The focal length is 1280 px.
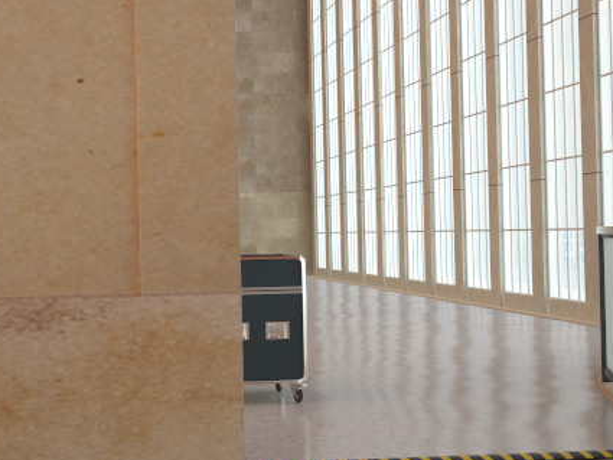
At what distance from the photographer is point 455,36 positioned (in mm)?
38698

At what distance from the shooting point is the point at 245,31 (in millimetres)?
61467

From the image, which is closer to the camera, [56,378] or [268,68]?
[56,378]

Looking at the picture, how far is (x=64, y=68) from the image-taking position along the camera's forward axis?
6.88 meters

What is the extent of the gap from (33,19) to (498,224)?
2921 cm

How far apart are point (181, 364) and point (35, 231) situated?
3.53 feet

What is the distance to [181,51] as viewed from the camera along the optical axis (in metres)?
6.97

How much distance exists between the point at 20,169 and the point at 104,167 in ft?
1.49

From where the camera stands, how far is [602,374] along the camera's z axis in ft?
48.2

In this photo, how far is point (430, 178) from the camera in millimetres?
41778

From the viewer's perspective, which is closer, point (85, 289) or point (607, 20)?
point (85, 289)

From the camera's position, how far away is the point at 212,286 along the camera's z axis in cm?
699

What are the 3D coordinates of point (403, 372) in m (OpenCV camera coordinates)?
(1.19, 1.78, 16.08)

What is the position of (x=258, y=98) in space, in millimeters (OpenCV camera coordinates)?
(-2317, -6333, 61570)

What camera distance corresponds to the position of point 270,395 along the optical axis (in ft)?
45.8

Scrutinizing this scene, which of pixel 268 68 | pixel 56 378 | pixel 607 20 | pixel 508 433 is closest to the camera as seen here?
pixel 56 378

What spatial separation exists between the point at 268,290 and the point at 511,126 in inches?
876

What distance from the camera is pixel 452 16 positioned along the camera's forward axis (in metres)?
39.0

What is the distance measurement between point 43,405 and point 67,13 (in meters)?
2.14

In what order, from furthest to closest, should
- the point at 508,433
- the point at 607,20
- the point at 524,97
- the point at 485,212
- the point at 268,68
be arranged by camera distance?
the point at 268,68 → the point at 485,212 → the point at 524,97 → the point at 607,20 → the point at 508,433

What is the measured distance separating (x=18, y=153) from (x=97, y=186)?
467mm

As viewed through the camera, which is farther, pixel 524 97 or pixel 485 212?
pixel 485 212

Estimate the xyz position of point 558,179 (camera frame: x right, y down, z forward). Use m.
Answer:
(6.02, -1.22, 31.34)
